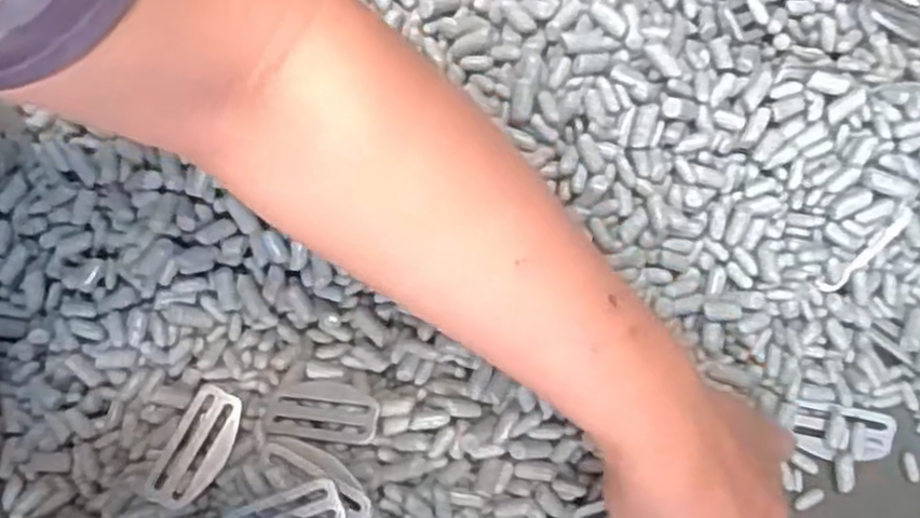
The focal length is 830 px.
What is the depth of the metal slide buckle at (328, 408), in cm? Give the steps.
Endpoints: (267, 402), (379, 417)
Physical span ≈ 5.5 cm
Span in the image = √((379 - 267)² + (417 - 402)²) = 113 px
Depth = focal length · physical span / span in the image = 830 · 5.5 / 113 = 40.4 cm
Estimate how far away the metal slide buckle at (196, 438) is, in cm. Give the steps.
Endpoints: (230, 393), (164, 507)
Physical span ≈ 6.4 cm
Span in the image = √((230 - 164)² + (507 - 393)²) = 132 px
Depth = focal length · physical span / span in the image = 830 · 6.4 / 132 = 40.2 cm
